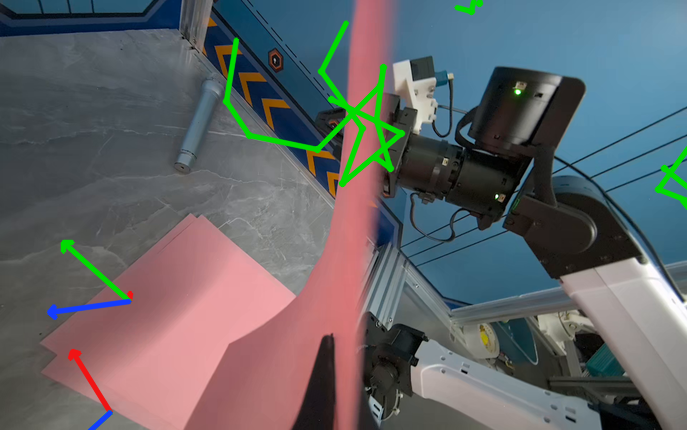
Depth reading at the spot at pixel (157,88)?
about 47.4 centimeters

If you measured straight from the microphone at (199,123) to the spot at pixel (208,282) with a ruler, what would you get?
about 28.2 centimeters

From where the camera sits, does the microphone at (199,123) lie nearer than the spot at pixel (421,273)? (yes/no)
yes

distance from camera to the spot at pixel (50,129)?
about 34.8 centimeters

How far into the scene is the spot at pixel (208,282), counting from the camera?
about 38.3 centimeters

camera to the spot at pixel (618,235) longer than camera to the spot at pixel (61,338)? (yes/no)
no

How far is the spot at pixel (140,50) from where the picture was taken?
about 48.7 centimeters

